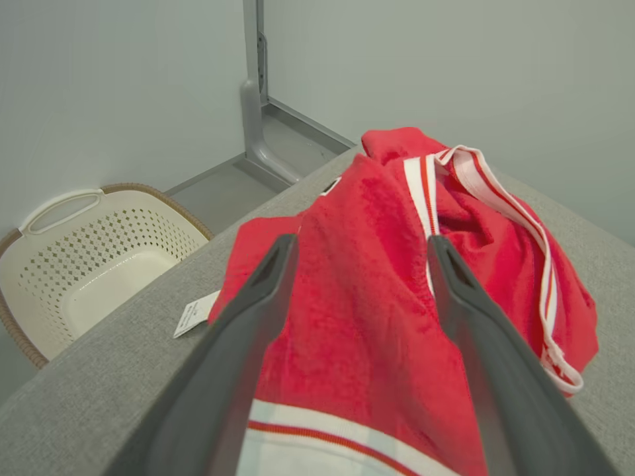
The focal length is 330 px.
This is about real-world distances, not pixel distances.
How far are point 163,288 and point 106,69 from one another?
371 mm

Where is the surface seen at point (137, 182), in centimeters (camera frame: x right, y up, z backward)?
(-30.6, 9.6, -57.9)

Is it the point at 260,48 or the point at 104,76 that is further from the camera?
the point at 260,48

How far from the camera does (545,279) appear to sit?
0.150 m

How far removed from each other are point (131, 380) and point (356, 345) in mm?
137

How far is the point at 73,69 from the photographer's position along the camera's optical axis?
1.347 feet

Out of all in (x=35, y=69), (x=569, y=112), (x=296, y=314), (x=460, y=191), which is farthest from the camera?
(x=569, y=112)

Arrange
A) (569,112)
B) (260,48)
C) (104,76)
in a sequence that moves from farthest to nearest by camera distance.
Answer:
1. (260,48)
2. (569,112)
3. (104,76)

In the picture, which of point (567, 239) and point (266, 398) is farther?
point (567, 239)

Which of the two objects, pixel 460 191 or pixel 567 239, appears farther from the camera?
pixel 567 239

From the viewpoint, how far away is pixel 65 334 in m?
0.533

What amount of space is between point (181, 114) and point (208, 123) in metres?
0.057

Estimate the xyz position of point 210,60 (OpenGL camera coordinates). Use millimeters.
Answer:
(-174, 289, -531)

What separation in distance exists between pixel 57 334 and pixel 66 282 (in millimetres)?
93

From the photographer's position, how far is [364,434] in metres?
0.140

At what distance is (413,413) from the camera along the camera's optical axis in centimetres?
13.1

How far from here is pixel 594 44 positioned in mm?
420

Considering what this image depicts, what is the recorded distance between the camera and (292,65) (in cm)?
79.5

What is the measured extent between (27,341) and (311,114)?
0.713 metres

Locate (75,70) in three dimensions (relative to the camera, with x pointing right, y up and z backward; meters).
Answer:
(-0.299, 0.208, -0.412)

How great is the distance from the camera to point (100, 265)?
1.990 ft

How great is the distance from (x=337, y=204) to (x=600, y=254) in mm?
293

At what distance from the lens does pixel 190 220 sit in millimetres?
579
